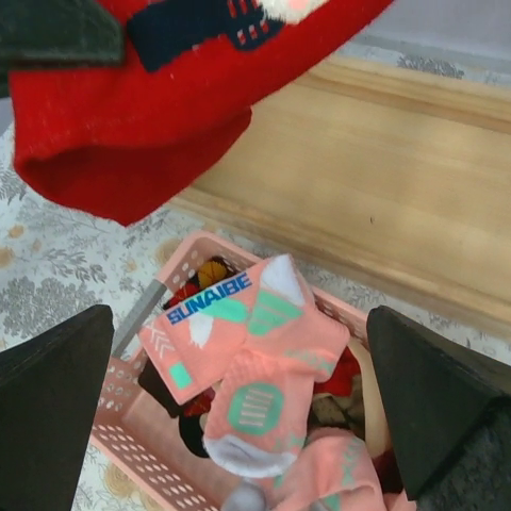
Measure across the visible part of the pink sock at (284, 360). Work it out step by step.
True span ~ 14.9 cm
Endpoints: (239, 475), (311, 293)
Span in pixels = sqrt((311 - 239)**2 + (475 - 293)**2) = 196 px
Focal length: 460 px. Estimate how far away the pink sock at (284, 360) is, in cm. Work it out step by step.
Depth = focal length * true span / span in pixels = 460 * 14.9 / 196 = 35.0 cm
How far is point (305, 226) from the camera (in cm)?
50.7
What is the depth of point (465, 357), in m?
0.099
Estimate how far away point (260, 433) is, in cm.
37.4
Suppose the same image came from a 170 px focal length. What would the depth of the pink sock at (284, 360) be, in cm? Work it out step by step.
Depth = focal length * true span / span in pixels = 170 * 14.9 / 196 = 12.9 cm
